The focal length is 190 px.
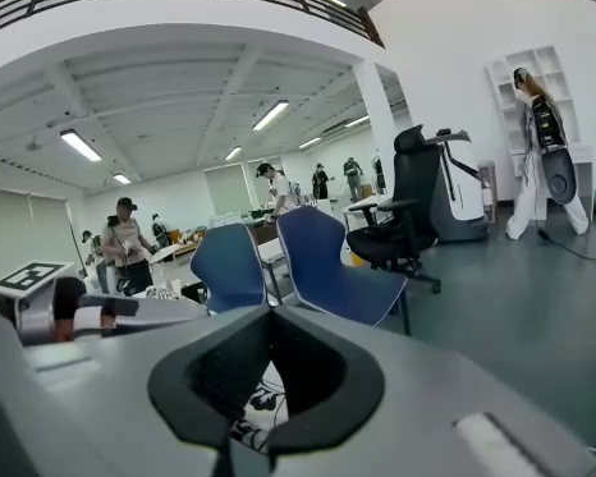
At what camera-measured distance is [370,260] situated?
111.3cm

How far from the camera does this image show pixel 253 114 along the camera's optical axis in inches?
127.88

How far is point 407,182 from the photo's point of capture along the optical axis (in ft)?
4.083

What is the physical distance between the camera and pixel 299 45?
137.1 centimetres

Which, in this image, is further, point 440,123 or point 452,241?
point 440,123

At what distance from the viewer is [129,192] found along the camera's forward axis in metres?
3.676

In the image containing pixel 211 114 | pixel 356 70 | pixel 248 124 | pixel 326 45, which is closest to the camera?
pixel 326 45

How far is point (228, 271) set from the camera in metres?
0.976

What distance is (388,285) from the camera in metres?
0.837

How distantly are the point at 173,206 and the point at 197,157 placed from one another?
138.6cm

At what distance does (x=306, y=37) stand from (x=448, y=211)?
217.8cm

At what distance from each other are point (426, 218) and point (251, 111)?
344.5 cm

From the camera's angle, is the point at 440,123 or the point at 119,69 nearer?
the point at 119,69

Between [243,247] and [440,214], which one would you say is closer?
[243,247]

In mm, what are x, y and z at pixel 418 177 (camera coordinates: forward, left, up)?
(1130, -792, 374)

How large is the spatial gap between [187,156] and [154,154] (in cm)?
79.1

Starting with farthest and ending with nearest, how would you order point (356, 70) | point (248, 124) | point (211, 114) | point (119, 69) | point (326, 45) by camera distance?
point (248, 124) → point (211, 114) → point (356, 70) → point (326, 45) → point (119, 69)

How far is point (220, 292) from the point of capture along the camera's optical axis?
1014mm

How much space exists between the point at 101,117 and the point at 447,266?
407.9cm

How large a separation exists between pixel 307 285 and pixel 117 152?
13.587ft

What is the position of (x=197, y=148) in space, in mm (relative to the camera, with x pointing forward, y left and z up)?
(3864, 2350, 2093)

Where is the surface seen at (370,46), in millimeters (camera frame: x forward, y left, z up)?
(1891, -1121, 2610)

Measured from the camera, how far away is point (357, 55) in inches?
68.30
